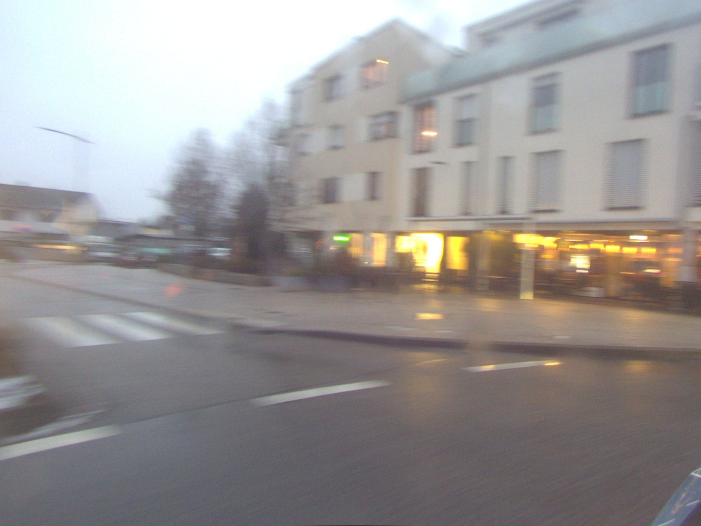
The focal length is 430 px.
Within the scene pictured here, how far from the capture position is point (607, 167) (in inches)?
633

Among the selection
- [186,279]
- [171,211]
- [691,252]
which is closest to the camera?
[691,252]

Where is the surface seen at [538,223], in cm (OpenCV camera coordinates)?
(783, -159, 1797)

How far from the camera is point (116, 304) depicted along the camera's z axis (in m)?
12.4

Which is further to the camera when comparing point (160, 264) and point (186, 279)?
point (160, 264)

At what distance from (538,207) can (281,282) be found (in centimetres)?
1100

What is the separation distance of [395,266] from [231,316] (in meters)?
9.38

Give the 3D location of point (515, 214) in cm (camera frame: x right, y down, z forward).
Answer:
(587, -167, 1537)

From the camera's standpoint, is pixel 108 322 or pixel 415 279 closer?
pixel 108 322

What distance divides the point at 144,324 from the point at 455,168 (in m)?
16.1

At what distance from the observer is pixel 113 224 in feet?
201

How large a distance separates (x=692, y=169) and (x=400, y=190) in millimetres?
12614

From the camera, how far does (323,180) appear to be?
90.9 ft

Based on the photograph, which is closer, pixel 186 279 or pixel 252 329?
pixel 252 329

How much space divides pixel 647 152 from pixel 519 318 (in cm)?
1007

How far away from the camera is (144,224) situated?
203ft

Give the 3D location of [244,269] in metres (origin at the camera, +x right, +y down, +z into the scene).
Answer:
(-5.41, 0.31, 22.33)

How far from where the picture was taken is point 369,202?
2451 centimetres

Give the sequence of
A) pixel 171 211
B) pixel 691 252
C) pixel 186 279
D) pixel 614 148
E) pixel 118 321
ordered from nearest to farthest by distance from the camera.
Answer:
pixel 118 321, pixel 691 252, pixel 614 148, pixel 186 279, pixel 171 211

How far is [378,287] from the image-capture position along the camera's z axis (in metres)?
18.0

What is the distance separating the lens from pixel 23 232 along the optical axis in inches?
1433

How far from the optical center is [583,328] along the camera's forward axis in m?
8.55

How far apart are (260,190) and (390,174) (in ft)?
22.9
